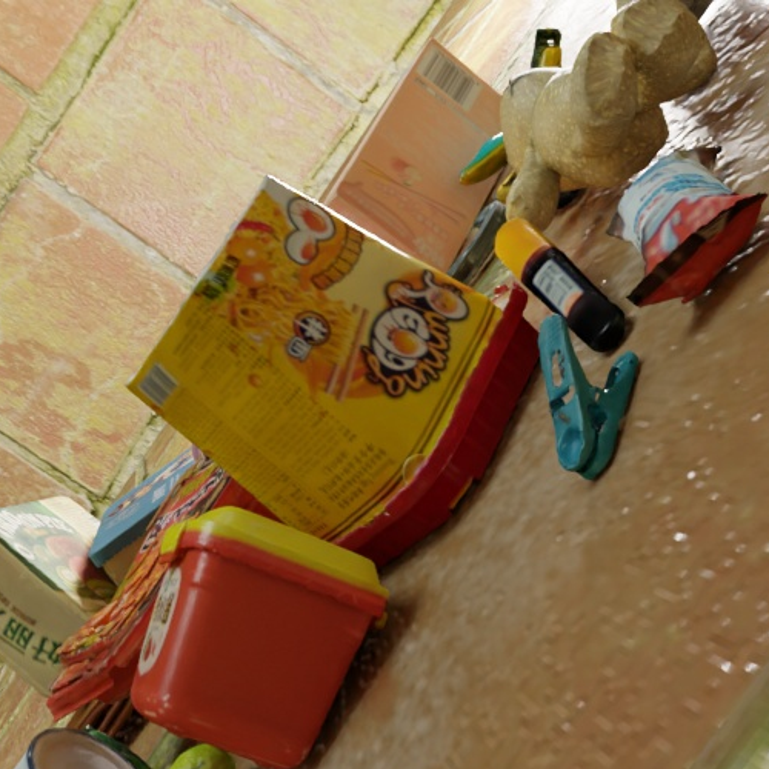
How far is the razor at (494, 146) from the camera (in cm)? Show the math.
Edges: (557, 28), (473, 183)
Real size across the view ≈ 10.8 cm
Size in pixels = √((557 − 473)² + (183 − 28)²) = 176 px
Focal length ≈ 1410 px
Distance from the camera = focal length × real size ÷ size in pixels = 1410 × 10.8 ÷ 176 = 86.5 cm
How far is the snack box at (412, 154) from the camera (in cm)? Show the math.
Edges: (479, 76), (380, 239)
Real size across the view ≈ 11.7 cm
Size in pixels = √((479 − 380)² + (239 − 76)²) = 191 px
Distance from the camera = focal length × real size ÷ size in pixels = 1410 × 11.7 ÷ 191 = 86.4 cm
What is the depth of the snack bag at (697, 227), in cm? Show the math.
Edges: (751, 194), (642, 306)
Real size across the view ≈ 4.8 cm
Size in pixels = √((751 − 642)² + (306 − 194)²) = 156 px
Distance from the camera = focal length × real size ÷ size in pixels = 1410 × 4.8 ÷ 156 = 43.4 cm
